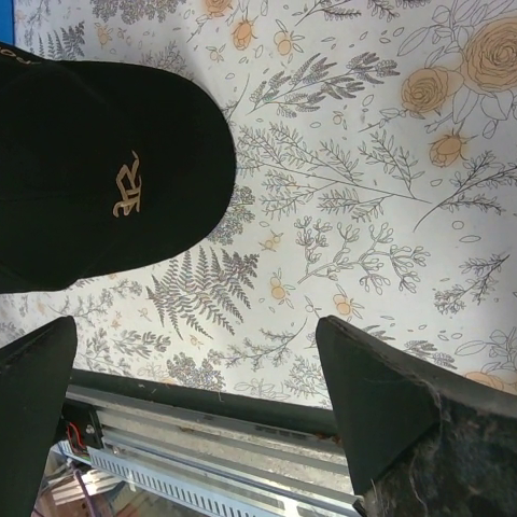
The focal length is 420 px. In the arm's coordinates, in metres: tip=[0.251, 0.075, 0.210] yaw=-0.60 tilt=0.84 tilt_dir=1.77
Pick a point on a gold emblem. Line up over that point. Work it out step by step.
Gold emblem: pixel (128, 201)
Going straight down, the gripper lands at: (378, 216)
Offset right in the picture ~ -0.134 m
Offset up in the picture ~ 0.011 m
Picture right, in the arm's axes = (cos(yaw), sin(yaw)) = (cos(-0.60), sin(-0.60)) = (0.825, -0.565)
Picture up, in the arm's axes = (-sin(yaw), cos(yaw)) = (0.565, 0.825)
Move = offset right * picture right + offset up * picture up = -0.134 * (0.825, -0.565) + 0.011 * (0.565, 0.825) = (-0.104, 0.085) m
New position = tip + move = (0.251, 0.075) + (-0.104, 0.085) = (0.147, 0.160) m
Distance to move = sqrt((-0.104)**2 + 0.085**2) = 0.134 m
Lined up to begin with (within 0.02 m)? 0.134 >= 0.02, so no
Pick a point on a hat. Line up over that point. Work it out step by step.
Hat: pixel (16, 171)
Going straight down, the gripper lands at: (378, 216)
Offset right in the picture ~ -0.136 m
Offset up in the picture ~ 0.039 m
Picture right, in the arm's axes = (cos(yaw), sin(yaw)) = (cos(-0.60), sin(-0.60)) = (0.825, -0.565)
Picture up, in the arm's axes = (-sin(yaw), cos(yaw)) = (0.565, 0.825)
Move = offset right * picture right + offset up * picture up = -0.136 * (0.825, -0.565) + 0.039 * (0.565, 0.825) = (-0.090, 0.109) m
New position = tip + move = (0.251, 0.075) + (-0.090, 0.109) = (0.161, 0.184) m
Distance to move = sqrt((-0.090)**2 + 0.109**2) = 0.141 m
Lined up to begin with (within 0.02 m)? 0.141 >= 0.02, so no
